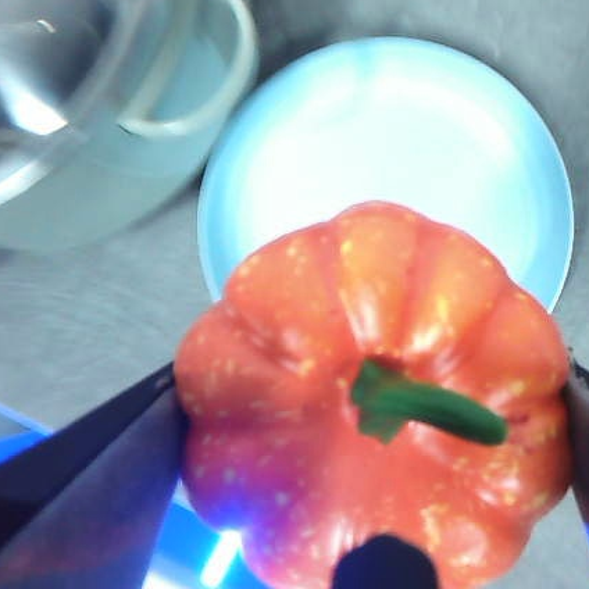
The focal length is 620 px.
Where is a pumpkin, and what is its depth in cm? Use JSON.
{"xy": [377, 338], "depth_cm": 9.9}
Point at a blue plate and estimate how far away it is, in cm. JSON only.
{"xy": [392, 131], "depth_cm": 36.1}
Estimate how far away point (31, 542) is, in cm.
7.3
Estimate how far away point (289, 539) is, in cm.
9.3
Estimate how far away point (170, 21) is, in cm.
24.4
